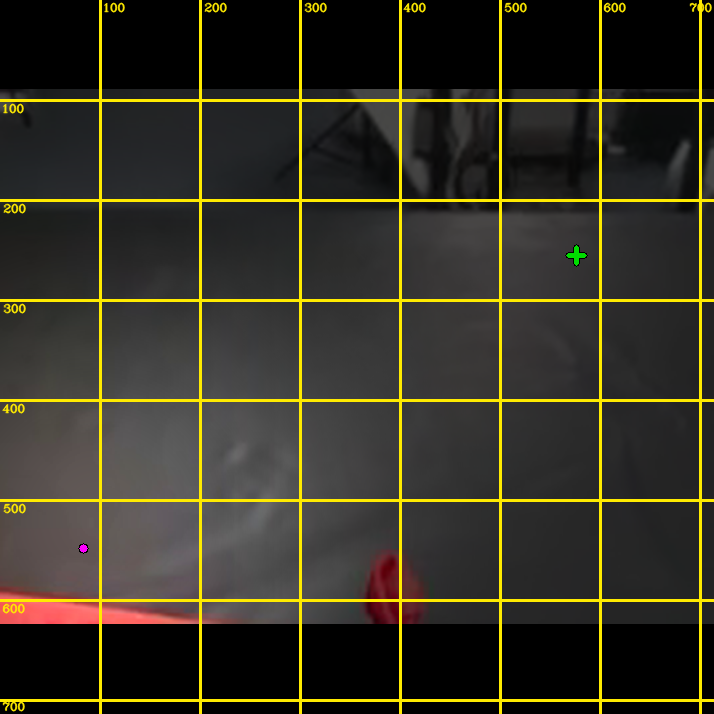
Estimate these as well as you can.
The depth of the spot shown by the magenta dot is 26.0 centimetres.
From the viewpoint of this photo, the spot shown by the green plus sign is 46.4 centimetres away.
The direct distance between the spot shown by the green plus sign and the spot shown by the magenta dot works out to 30.4 centimetres.
